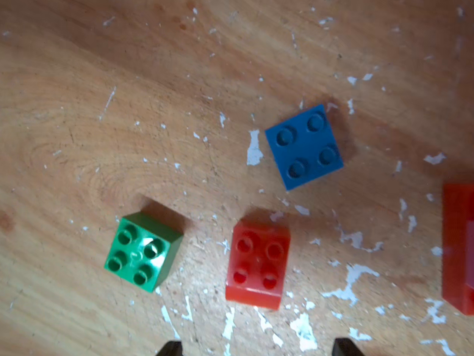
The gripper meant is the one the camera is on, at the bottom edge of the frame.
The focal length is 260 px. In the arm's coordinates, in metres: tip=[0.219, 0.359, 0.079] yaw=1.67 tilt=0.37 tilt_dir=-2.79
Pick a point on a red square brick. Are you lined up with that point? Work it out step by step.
Red square brick: pixel (259, 262)
Spot straight below the gripper: (268, 295)
Error right in the picture ~ -0.005 m
Error up in the picture ~ 0.019 m
Picture right, in the arm's axes = (cos(yaw), sin(yaw)) = (cos(1.67), sin(1.67)) = (-0.099, 0.995)
Picture up, in the arm's axes = (-sin(yaw), cos(yaw)) = (-0.995, -0.099)
Move = error right * picture right + error up * picture up = -0.005 * (-0.099, 0.995) + 0.019 * (-0.995, -0.099) = (-0.018, -0.007) m
Target = tip + move = (0.219, 0.359) + (-0.018, -0.007) = (0.201, 0.352) m
Distance to move = sqrt((-0.018)**2 + (-0.007)**2) = 0.019 m
Lined up (within 0.02 m)? 0.019 < 0.02, so yes
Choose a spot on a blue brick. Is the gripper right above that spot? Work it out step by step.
Blue brick: pixel (304, 146)
Spot straight below the gripper: (268, 295)
Error right in the picture ~ 0.018 m
Error up in the picture ~ 0.077 m
Picture right, in the arm's axes = (cos(yaw), sin(yaw)) = (cos(1.67), sin(1.67)) = (-0.099, 0.995)
Picture up, in the arm's axes = (-sin(yaw), cos(yaw)) = (-0.995, -0.099)
Move = error right * picture right + error up * picture up = 0.018 * (-0.099, 0.995) + 0.077 * (-0.995, -0.099) = (-0.078, 0.010) m
Target = tip + move = (0.219, 0.359) + (-0.078, 0.010) = (0.141, 0.369) m
Distance to move = sqrt((-0.078)**2 + 0.010**2) = 0.079 m
Lined up (within 0.02 m)? 0.079 >= 0.02, so no
